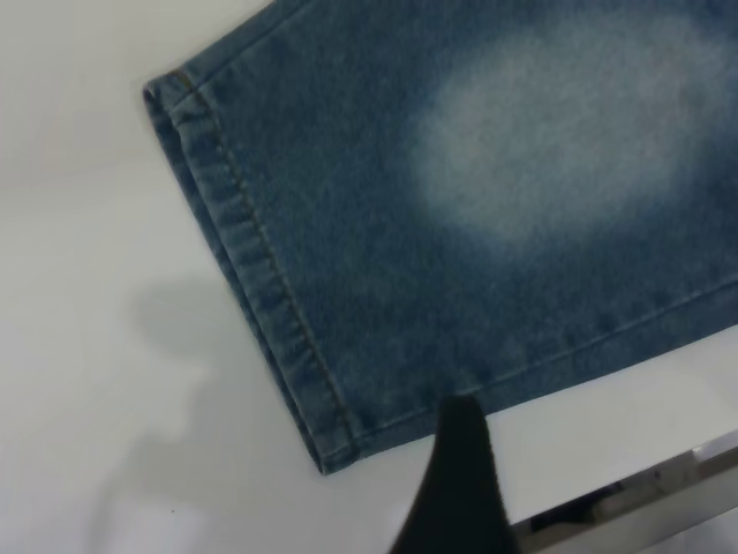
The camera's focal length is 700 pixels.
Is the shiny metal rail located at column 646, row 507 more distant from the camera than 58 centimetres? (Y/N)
N
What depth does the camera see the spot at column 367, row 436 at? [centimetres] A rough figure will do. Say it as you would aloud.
twenty-six centimetres
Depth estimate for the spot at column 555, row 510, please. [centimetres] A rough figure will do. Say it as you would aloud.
twenty-nine centimetres
